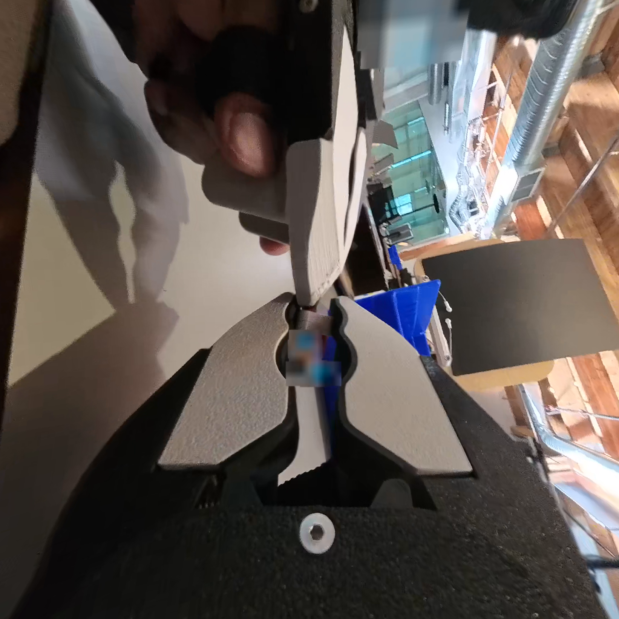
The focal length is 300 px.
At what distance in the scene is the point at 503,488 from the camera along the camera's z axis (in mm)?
58

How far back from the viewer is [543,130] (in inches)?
134.13

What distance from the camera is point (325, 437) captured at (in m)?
0.316

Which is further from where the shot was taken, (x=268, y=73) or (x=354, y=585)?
(x=268, y=73)

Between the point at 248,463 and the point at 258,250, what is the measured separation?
240 millimetres

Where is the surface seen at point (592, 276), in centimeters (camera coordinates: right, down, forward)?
(68.9, -7.9, 72.6)

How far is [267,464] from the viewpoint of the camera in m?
0.069

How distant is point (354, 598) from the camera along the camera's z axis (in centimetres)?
4.1

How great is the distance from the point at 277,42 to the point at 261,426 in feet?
0.400

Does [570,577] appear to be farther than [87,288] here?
No

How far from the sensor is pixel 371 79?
138 millimetres

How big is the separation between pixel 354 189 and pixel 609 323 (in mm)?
878

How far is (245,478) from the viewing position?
6.1 centimetres

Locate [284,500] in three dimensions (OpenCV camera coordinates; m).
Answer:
(-0.009, 0.066, 0.102)

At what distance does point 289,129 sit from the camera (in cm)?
10.3

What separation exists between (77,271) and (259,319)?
78 millimetres

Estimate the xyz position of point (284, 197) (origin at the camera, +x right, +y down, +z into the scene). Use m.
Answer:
(-0.009, -0.041, 0.113)

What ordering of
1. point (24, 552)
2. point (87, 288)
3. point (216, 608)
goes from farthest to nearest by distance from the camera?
point (87, 288) > point (24, 552) > point (216, 608)

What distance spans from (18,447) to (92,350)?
3.8cm

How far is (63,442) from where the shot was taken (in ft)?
0.337

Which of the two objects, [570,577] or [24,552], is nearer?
[570,577]

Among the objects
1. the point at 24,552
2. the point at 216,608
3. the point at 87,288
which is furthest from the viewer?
the point at 87,288

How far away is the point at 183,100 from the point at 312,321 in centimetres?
11.6
